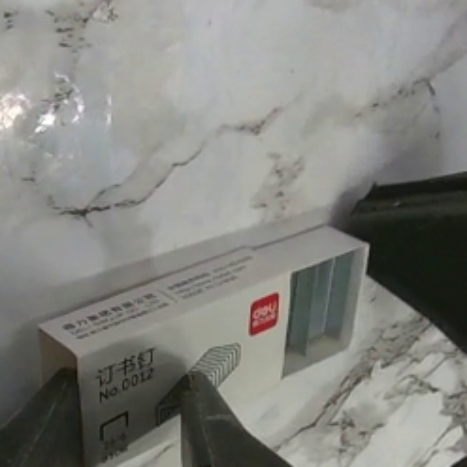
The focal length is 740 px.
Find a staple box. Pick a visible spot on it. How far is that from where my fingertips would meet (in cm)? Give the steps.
Where the fingertips would meet: at (131, 388), depth ≈ 14.9 cm
Staple box: at (206, 305), depth ≈ 14.6 cm
Ahead = object depth - fingertip depth = 14.6 - 14.9 = -0.3 cm
Right of the fingertips ≈ 1.5 cm
Down from the fingertips ≈ -1.7 cm
Total distance = sqrt(ahead^2 + right^2 + down^2) = sqrt((-0.3)^2 + 1.5^2 + (-1.7)^2) = 2.3 cm
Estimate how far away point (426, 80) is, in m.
0.18
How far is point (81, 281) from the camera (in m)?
0.14
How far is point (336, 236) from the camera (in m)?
0.18
